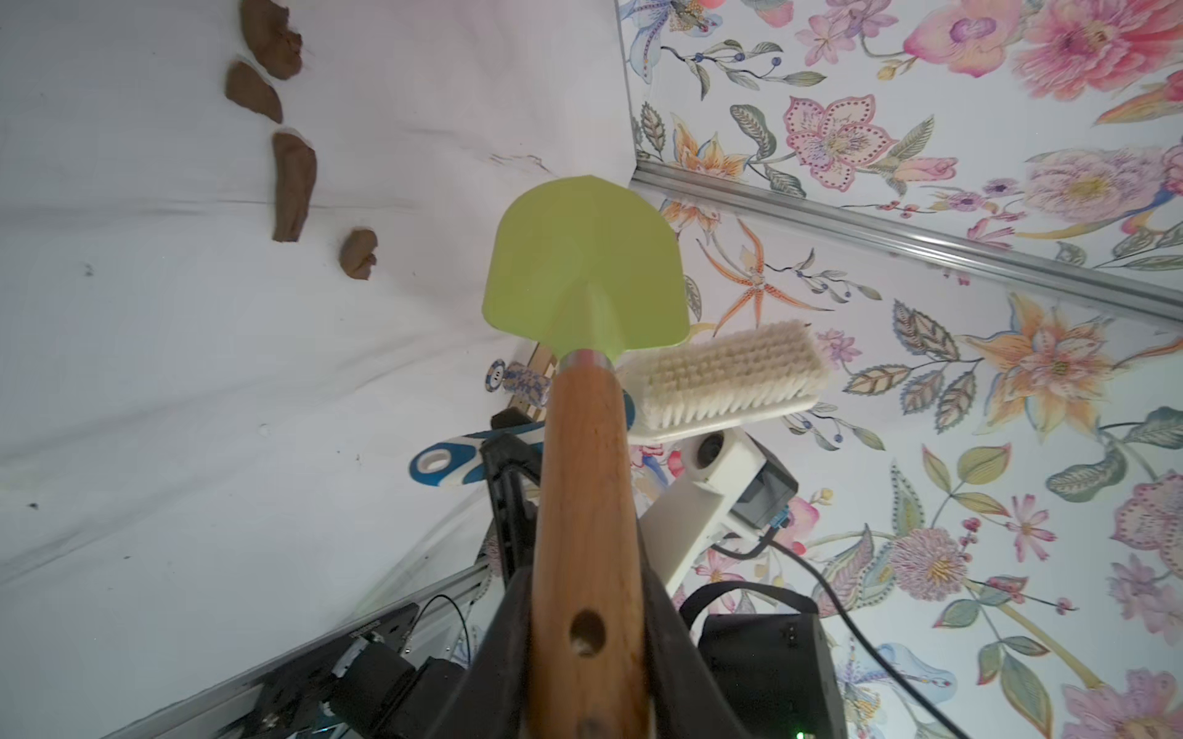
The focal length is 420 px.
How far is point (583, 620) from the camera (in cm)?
7.4
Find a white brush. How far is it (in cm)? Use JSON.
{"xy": [729, 377], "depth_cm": 17.3}
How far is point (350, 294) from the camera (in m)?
0.288
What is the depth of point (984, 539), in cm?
59.6
